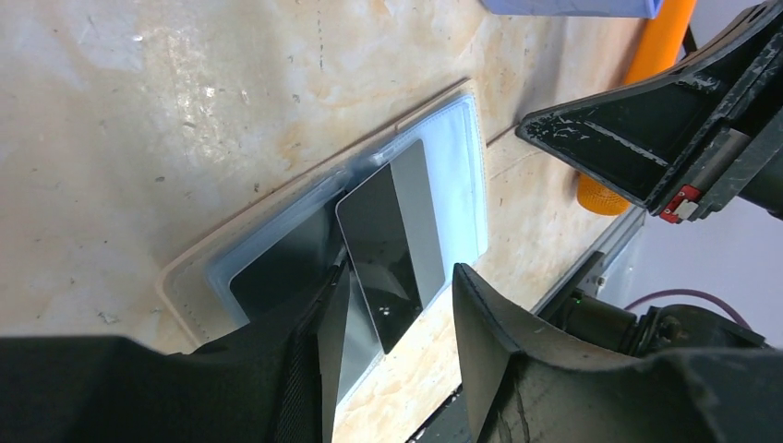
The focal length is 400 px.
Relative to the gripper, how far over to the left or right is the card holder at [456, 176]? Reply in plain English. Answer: 1.2in to the right, roughly.
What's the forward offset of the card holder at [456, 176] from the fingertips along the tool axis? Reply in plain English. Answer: That'd be 2.6in.
